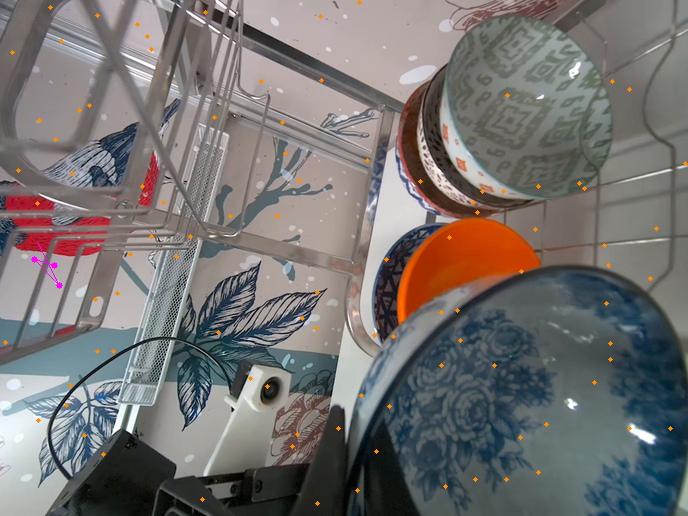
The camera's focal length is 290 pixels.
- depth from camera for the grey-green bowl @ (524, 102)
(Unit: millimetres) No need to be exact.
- 219 millimeters
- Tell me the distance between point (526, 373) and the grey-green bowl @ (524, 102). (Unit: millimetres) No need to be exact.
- 198 millimeters
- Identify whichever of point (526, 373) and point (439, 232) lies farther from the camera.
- Point (439, 232)
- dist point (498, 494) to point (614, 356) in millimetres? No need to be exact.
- 70 millimeters
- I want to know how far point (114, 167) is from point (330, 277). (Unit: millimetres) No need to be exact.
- 477 millimeters
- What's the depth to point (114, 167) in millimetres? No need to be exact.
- 568 millimeters
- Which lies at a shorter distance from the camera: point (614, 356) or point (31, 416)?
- Point (614, 356)
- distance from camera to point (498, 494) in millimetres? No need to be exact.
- 119 millimeters
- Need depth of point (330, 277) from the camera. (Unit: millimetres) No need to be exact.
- 708 millimeters
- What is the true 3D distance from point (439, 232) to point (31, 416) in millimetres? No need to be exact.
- 723 millimeters
